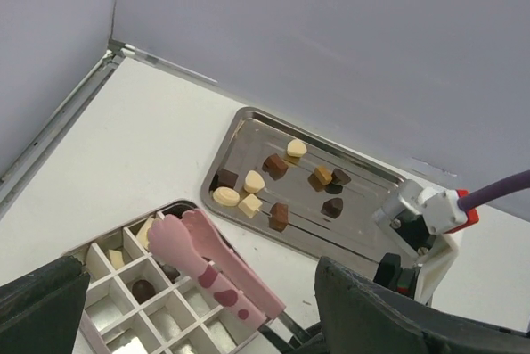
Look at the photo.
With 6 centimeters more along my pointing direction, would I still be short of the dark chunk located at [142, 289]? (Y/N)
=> Y
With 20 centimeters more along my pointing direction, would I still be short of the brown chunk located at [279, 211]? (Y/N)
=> Y
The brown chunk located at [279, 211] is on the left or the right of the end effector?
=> right
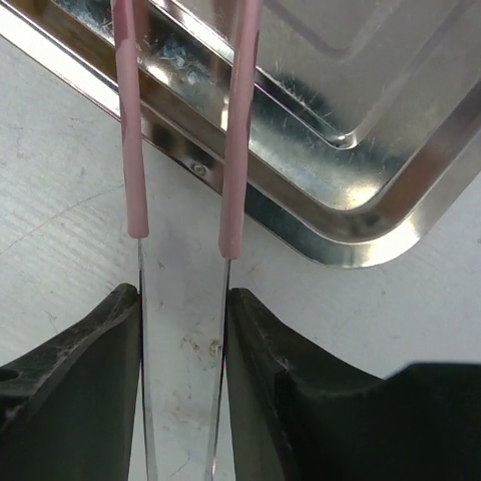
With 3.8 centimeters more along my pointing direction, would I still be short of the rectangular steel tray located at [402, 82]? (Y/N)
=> Y
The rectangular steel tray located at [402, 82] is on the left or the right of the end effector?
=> right
